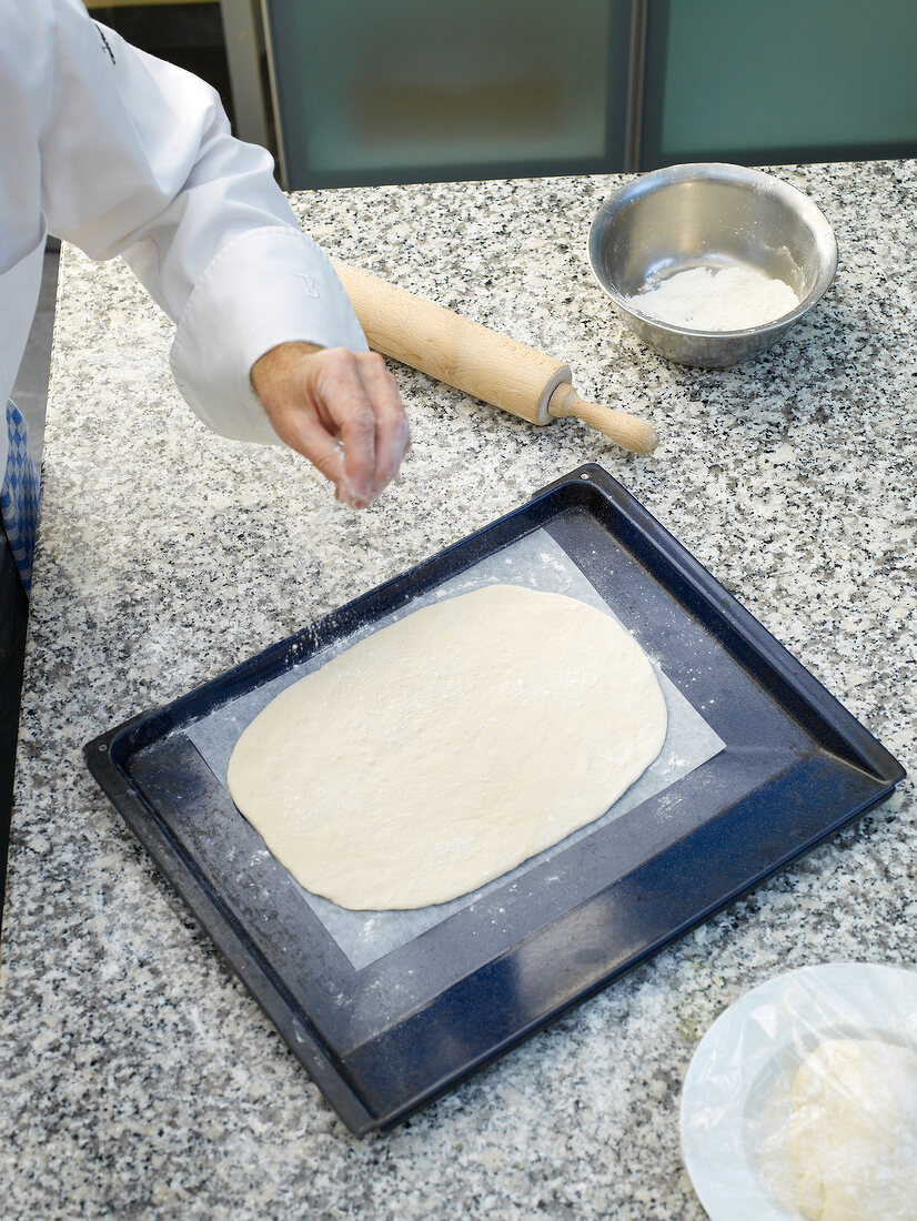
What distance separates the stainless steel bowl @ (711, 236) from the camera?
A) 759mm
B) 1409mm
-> B
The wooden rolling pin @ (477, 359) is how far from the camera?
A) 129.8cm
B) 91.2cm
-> A
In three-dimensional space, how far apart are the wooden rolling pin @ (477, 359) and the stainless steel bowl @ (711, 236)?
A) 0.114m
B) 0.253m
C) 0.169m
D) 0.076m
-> B
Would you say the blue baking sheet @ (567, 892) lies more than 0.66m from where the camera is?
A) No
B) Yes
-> B
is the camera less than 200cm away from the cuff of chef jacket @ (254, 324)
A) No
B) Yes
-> B
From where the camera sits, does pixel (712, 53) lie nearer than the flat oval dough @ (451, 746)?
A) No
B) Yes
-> A
